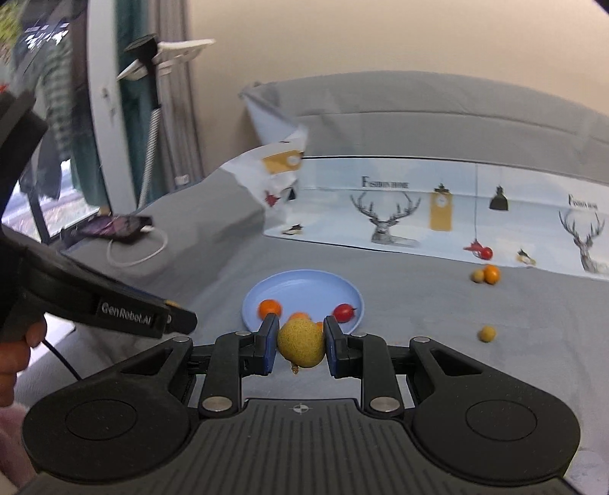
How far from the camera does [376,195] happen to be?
0.73m

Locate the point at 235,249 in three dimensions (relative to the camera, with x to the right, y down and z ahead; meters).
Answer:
(-0.148, -0.011, 0.609)

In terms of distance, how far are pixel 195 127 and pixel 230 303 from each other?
2.858 ft

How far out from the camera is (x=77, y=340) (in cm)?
30.3

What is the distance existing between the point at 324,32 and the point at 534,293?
3.081 feet

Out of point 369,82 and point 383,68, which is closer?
point 369,82

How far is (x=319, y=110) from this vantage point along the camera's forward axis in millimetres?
716

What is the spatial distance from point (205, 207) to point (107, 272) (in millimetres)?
254

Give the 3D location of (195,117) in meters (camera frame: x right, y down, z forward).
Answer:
(-0.443, -0.567, 1.020)

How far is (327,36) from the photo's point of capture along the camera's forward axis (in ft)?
2.38

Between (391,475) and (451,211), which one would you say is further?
(451,211)

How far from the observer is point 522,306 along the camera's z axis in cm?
40.8

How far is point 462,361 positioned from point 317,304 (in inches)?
16.03

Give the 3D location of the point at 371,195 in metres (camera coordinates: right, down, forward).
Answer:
(0.182, -0.156, 0.736)

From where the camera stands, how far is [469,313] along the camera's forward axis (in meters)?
0.42

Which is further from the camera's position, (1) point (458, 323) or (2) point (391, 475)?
(1) point (458, 323)

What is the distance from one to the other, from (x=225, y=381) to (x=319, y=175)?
0.75 m

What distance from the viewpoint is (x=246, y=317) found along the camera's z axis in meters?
0.43

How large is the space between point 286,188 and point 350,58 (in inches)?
18.84

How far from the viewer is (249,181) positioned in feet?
2.24

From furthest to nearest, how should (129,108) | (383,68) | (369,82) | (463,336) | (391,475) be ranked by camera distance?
(129,108)
(383,68)
(369,82)
(463,336)
(391,475)

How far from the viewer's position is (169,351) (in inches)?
3.22

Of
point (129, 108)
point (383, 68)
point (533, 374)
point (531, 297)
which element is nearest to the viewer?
point (533, 374)
